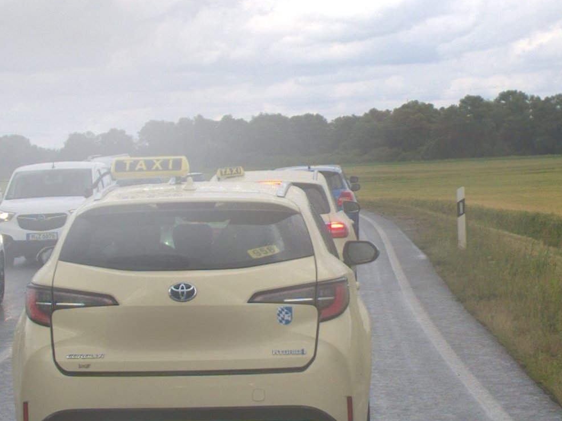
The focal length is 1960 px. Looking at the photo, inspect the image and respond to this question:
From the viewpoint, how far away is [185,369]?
8.76 m

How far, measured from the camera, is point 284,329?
28.8 feet

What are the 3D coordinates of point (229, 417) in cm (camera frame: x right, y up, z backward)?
(-23, -92, -868)

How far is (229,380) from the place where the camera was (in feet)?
28.7

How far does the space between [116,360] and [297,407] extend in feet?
2.75

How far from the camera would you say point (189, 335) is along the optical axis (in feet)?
29.0

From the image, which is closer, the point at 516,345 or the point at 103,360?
the point at 103,360

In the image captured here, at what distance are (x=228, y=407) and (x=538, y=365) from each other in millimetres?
6402

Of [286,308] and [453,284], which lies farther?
[453,284]

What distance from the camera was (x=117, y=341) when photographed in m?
8.76

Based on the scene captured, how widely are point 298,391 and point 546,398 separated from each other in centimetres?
458

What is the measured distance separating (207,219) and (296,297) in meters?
0.63

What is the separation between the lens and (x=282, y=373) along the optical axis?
878cm

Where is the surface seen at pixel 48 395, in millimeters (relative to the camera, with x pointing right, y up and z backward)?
(-1043, -828, -8792)

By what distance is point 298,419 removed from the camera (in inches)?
343

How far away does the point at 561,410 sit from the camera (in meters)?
12.4

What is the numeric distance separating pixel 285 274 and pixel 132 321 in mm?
721

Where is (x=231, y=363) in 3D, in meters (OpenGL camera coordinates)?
(-0.22, -0.68, -8.76)

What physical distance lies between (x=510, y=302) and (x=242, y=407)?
11997 millimetres

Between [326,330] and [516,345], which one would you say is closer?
[326,330]

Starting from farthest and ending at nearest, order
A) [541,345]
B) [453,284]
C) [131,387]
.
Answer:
[453,284] → [541,345] → [131,387]

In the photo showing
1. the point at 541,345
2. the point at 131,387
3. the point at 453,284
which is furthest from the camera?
the point at 453,284

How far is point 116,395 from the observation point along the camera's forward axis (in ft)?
28.6
